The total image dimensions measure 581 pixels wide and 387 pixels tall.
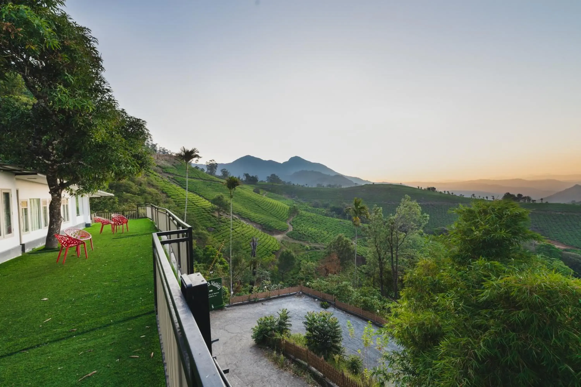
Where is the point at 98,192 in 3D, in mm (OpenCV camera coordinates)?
(-12217, -93, 14562)

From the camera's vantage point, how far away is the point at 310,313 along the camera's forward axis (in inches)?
427

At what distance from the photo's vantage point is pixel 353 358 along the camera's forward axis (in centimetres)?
952

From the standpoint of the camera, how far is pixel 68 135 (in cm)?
702

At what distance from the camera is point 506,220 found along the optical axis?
17.1 ft

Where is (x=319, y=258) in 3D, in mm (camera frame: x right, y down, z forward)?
(4669, 10409, 36594)

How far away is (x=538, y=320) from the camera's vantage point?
10.7ft

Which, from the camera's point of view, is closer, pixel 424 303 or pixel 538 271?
pixel 538 271

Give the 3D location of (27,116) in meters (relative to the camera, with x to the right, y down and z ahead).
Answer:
(-7.82, -2.30, 6.80)

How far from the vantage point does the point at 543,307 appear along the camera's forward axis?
326cm

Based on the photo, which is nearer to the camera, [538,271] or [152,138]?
[538,271]

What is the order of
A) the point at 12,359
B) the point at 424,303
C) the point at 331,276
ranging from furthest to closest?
the point at 331,276 > the point at 424,303 > the point at 12,359

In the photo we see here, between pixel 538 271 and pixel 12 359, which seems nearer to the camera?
pixel 12 359

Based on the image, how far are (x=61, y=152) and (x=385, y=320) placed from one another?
54.9 ft

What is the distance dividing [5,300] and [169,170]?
6369cm

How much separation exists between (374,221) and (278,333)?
1810 cm

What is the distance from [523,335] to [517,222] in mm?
2922

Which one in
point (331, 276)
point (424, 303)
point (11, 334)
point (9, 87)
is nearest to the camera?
point (11, 334)

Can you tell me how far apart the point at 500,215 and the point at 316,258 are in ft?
110

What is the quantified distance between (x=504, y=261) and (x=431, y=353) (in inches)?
101

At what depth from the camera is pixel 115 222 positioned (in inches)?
392

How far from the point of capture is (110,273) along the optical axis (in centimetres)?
511

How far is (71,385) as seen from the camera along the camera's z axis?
7.02 ft
